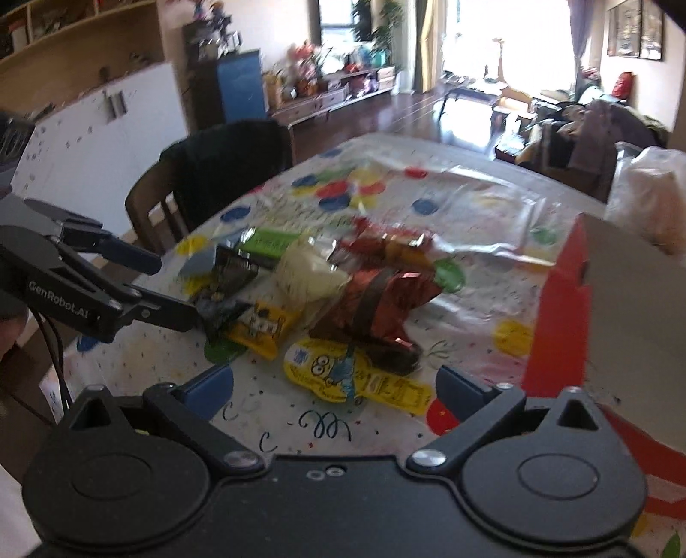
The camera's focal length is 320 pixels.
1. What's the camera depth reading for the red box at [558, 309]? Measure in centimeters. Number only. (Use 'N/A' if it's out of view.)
21.8
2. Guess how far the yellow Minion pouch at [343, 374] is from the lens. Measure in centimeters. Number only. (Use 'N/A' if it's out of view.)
24.9
